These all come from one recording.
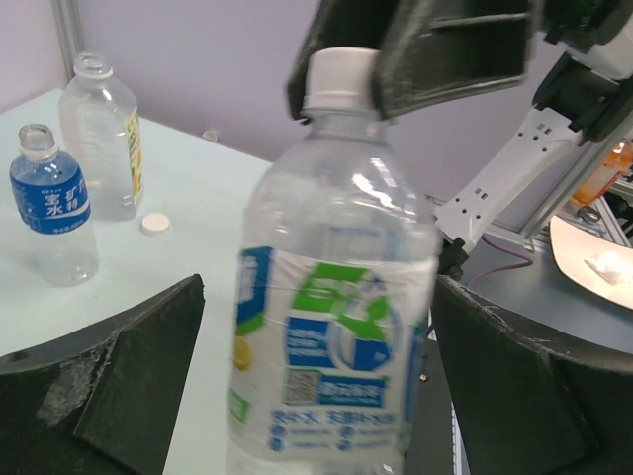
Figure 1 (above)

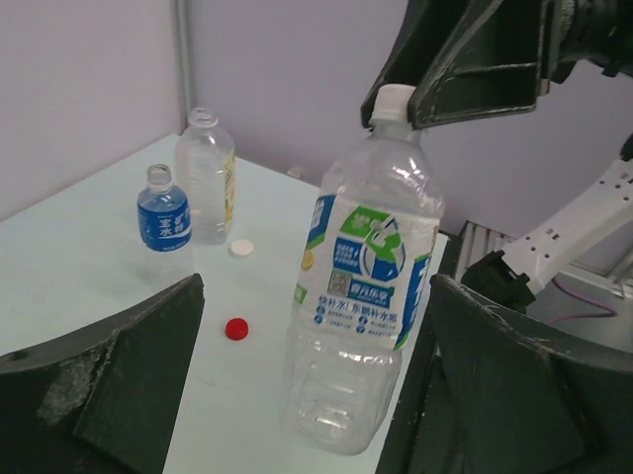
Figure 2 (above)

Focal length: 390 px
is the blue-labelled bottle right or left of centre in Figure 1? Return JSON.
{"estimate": "left"}

